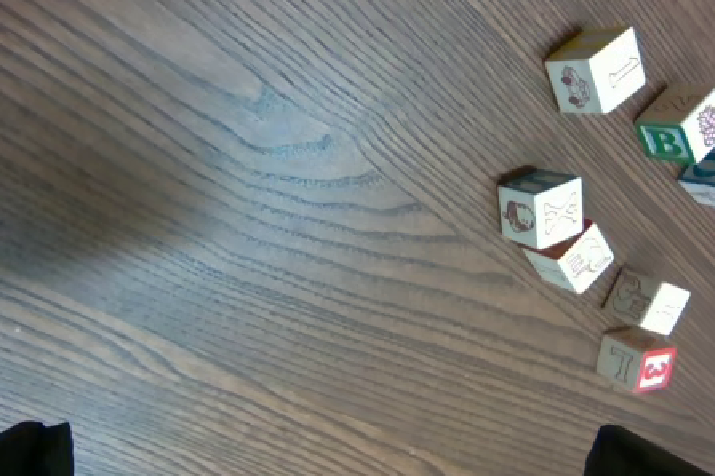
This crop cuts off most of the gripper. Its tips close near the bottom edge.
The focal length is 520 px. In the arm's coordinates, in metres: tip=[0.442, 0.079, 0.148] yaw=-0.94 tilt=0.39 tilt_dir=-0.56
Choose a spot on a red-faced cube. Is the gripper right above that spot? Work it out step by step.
Red-faced cube: pixel (635, 355)
Where the gripper would land: (185, 245)
Offset right in the image ≈ 0.273 m
Offset up in the image ≈ -0.091 m
Image right, in the arm's axes = (cos(yaw), sin(yaw)) = (cos(-0.94), sin(-0.94)) = (0.590, -0.808)
Image up, in the arm's axes = (-sin(yaw), cos(yaw)) = (0.808, 0.590)
Move = offset right * image right + offset up * image up = 0.273 * (0.590, -0.808) + (-0.091) * (0.808, 0.590) = (0.088, -0.274) m
Target = tip + move = (0.442, 0.079) + (0.088, -0.274) = (0.530, -0.195) m
Distance to move = sqrt(0.088^2 + (-0.274)^2) = 0.288 m
Lined up (within 0.02 m)? 0.288 >= 0.02, so no
